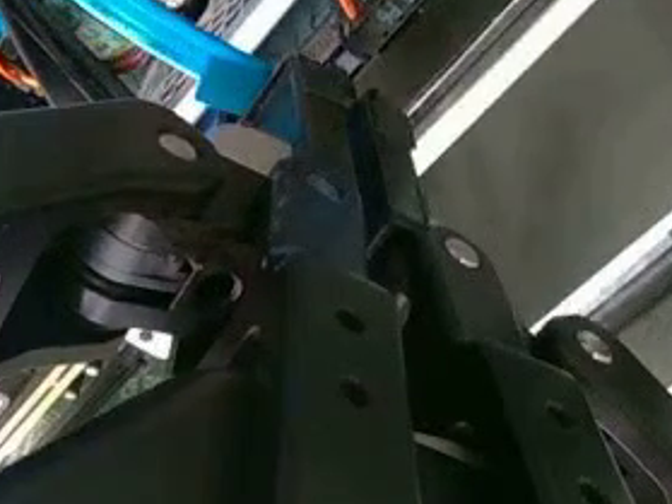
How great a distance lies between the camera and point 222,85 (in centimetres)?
16.5

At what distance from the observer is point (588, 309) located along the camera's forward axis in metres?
0.19

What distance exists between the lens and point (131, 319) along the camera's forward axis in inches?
4.45

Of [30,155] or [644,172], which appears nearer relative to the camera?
[30,155]

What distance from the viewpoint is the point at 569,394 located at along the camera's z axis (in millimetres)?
100

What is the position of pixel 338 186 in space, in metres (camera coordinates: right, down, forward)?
(0.000, -0.008, 0.122)

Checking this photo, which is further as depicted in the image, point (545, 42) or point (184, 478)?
point (545, 42)

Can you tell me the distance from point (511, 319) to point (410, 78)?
0.07 meters

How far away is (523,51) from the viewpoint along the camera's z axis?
0.555 feet

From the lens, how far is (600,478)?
3.52 inches

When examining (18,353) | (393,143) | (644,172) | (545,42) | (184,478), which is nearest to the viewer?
(184,478)

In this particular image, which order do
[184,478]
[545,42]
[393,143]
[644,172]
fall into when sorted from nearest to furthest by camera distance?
[184,478] < [393,143] < [545,42] < [644,172]

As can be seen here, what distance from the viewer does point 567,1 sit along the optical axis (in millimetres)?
164

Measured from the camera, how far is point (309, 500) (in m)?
0.07

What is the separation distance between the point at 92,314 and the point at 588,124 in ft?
0.56

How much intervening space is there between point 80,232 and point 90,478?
41 mm

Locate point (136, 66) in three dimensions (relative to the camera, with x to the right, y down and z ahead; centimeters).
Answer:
(-5.6, -5.2, 26.0)

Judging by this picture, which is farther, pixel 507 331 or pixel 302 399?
pixel 507 331

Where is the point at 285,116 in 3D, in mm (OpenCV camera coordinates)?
(-7, -20, 140)

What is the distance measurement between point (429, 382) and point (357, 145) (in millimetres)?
43

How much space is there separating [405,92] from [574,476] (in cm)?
10.1

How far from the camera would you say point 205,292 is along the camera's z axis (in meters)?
0.11

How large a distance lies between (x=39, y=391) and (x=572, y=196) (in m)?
0.25
